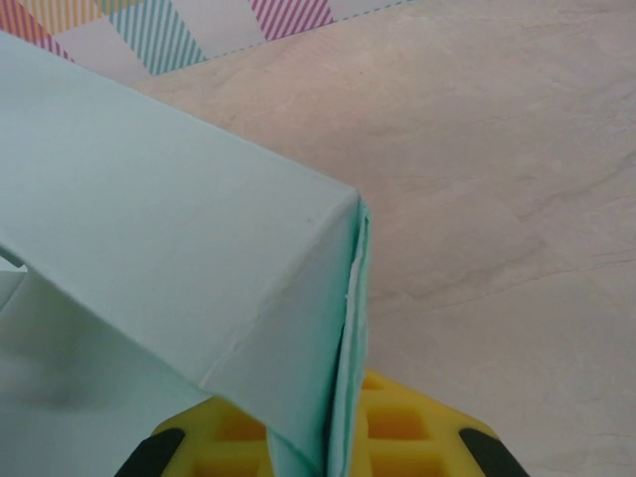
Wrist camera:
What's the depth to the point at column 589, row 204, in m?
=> The depth is 0.253 meters.
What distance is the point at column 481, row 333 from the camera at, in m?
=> It's roughly 0.237 meters from the lens.
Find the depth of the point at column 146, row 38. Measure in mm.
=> 488 millimeters.
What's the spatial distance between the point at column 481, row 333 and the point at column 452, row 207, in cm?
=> I get 9.4 centimeters.
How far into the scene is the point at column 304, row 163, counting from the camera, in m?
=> 0.352 meters.
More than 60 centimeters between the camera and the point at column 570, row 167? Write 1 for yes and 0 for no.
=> 0
